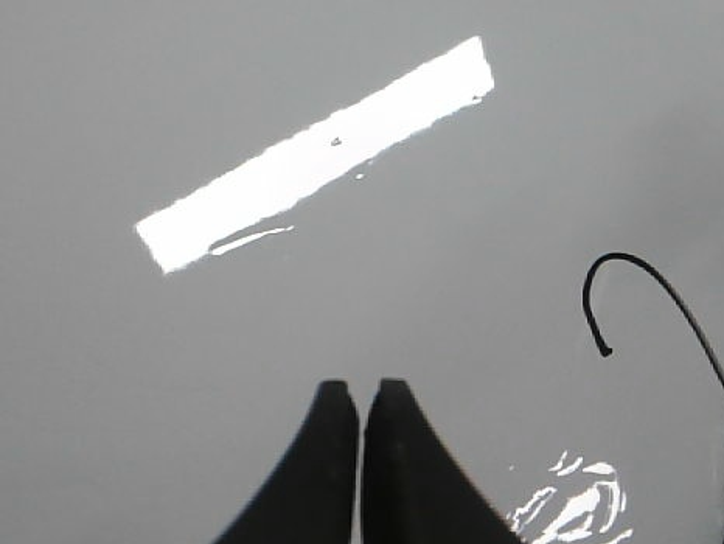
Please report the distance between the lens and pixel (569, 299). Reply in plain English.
Along the camera's viewing axis, pixel (569, 299) is 11.4 inches out.

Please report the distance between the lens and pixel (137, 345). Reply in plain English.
Along the camera's viewing axis, pixel (137, 345) is 10.5 inches out.

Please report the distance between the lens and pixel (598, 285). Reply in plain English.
Along the camera's viewing axis, pixel (598, 285) is 11.5 inches out.

